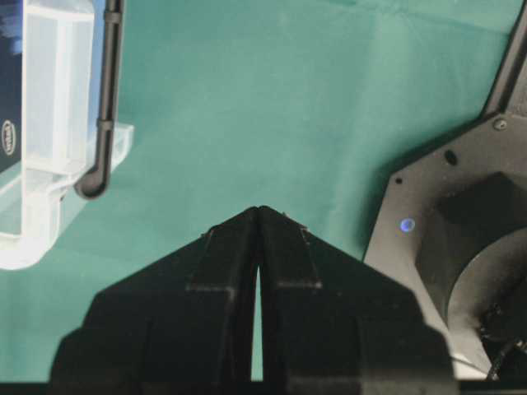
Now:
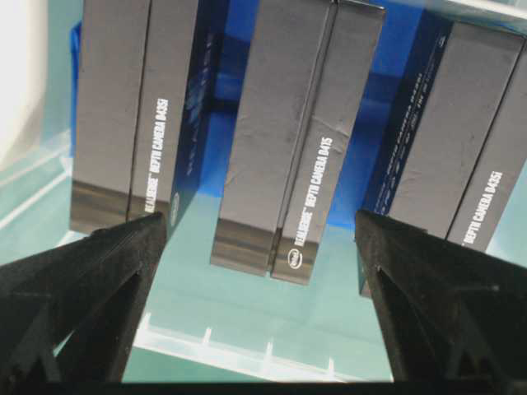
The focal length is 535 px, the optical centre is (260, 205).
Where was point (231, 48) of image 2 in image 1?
out of view
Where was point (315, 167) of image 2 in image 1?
out of view
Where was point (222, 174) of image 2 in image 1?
out of view
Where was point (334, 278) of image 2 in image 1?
out of view
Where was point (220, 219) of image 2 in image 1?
out of view
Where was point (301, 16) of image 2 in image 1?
out of view
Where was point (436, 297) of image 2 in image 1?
on the gripper
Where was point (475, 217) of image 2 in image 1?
out of view
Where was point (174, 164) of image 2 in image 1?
out of view
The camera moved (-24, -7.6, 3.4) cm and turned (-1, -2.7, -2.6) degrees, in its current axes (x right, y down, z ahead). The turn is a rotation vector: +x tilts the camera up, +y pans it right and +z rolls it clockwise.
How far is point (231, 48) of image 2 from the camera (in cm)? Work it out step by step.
Match in image 1: out of view, so can't triangulate
Depth by eye ≈ 33.1 cm
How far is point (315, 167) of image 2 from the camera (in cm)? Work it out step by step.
Match in image 1: out of view, so can't triangulate
Depth by eye ≈ 25.8 cm
